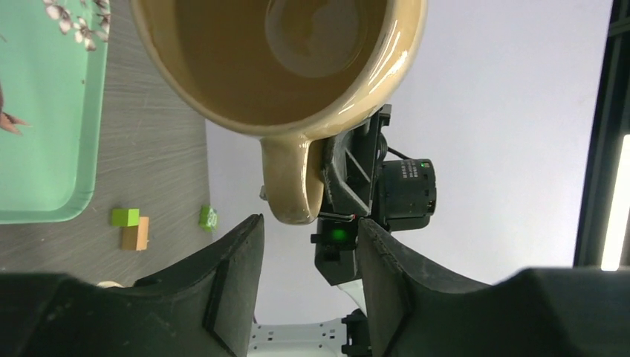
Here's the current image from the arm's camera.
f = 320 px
How far off is the point at x=29, y=142 from whoever took this picture? (in meters)
Answer:
0.326 m
How far is the point at x=133, y=149 to the point at x=29, y=142? (in meters)
Answer:
0.173 m
Of the two, the point at x=133, y=149 and the point at x=234, y=189, which one is farther back?
Answer:
the point at x=234, y=189
distance from camera to the point at x=54, y=132? (in meters)
Answer:
0.354 m
